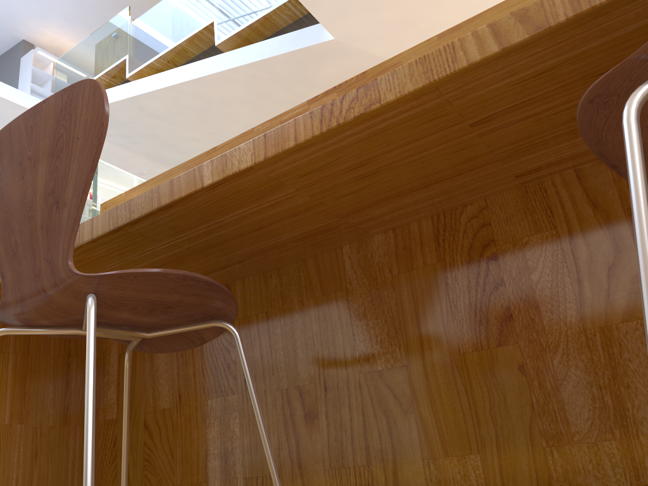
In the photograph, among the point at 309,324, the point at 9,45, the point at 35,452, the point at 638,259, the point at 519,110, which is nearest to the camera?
the point at 638,259

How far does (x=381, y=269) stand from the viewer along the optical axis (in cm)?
126

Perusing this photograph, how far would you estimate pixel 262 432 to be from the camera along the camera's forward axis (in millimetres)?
934

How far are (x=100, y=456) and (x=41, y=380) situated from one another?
11.2 inches

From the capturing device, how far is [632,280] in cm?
97

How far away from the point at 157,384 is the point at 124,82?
6.70 metres

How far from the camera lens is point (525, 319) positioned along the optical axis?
41.6 inches

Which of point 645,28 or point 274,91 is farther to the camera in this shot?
point 274,91

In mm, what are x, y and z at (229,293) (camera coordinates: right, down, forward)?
(-163, 88, 968)

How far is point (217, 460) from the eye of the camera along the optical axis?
1.39 meters

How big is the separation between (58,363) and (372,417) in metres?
0.97

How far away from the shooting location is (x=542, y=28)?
2.25 feet

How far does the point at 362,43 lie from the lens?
5.17 meters

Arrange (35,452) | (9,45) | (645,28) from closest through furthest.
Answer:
(645,28)
(35,452)
(9,45)

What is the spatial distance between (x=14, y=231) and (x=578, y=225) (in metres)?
0.98

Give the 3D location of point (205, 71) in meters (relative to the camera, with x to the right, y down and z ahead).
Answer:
(-1.28, -1.85, 6.04)

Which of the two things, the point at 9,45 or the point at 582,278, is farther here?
the point at 9,45

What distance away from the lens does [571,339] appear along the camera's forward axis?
3.29ft

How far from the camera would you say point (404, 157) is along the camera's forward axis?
0.95 m

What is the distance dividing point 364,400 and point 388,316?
0.19 m

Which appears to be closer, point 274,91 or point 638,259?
point 638,259

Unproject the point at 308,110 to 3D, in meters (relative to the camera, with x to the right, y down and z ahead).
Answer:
(-0.04, -0.36, 1.54)

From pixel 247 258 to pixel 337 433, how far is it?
447 mm
